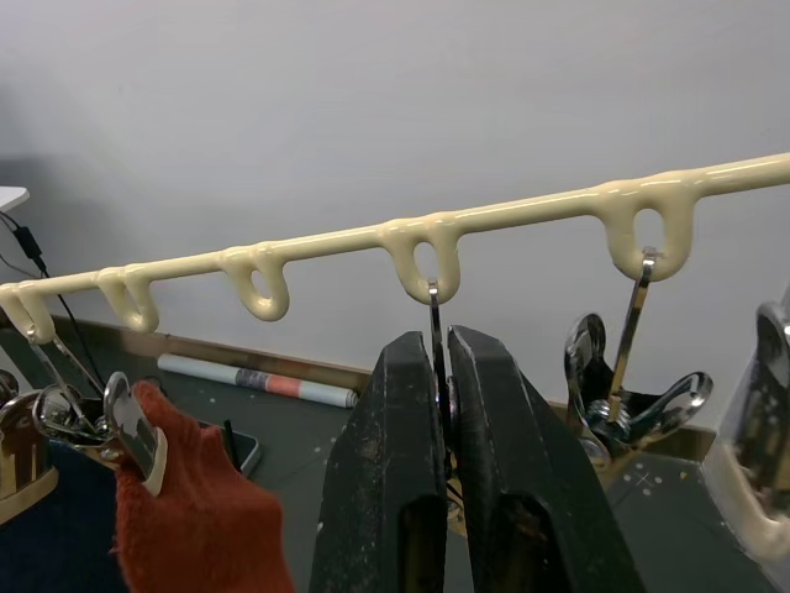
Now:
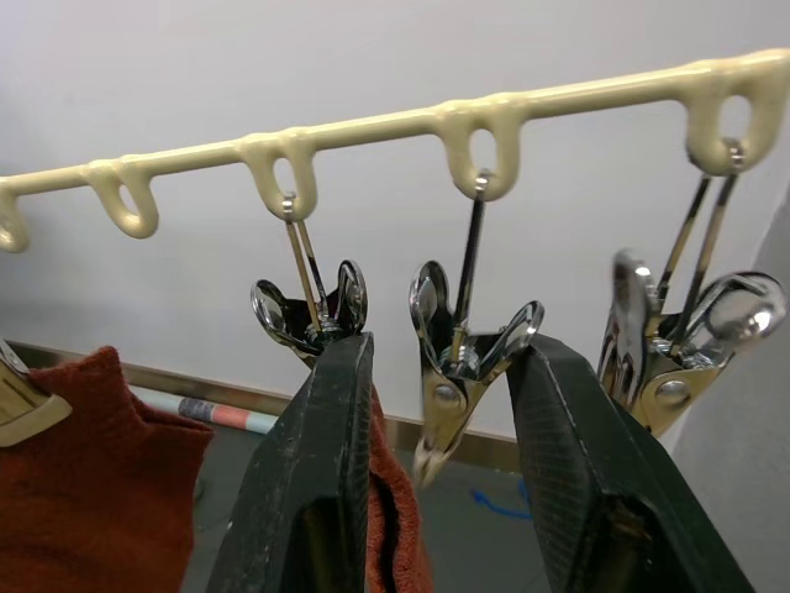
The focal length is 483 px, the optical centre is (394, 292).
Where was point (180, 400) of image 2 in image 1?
[236, 371]
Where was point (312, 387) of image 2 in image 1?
on the gripper
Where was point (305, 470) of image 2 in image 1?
on the gripper
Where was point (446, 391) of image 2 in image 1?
on the gripper
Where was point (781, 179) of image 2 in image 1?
out of view
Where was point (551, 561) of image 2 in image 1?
on the gripper
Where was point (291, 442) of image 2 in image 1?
on the gripper
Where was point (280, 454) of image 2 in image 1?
on the gripper
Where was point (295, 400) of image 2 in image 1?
on the gripper
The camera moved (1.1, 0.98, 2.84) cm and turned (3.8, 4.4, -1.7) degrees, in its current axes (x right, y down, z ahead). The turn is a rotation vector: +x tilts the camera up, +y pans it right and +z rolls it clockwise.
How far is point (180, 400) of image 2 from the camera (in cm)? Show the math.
Same point in image 1: (236, 371)
Lens distortion: small
Without the rotation = (236, 371) rotated by (-3.8, -4.4, 1.7) degrees = (188, 402)
Parallax in x = 188 - 180 = 8 px, too small to triangulate
Depth ≈ 117.5 cm
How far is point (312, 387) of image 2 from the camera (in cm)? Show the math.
Same point in image 1: it moves with the camera, so can't triangulate
Depth ≈ 7.6 cm
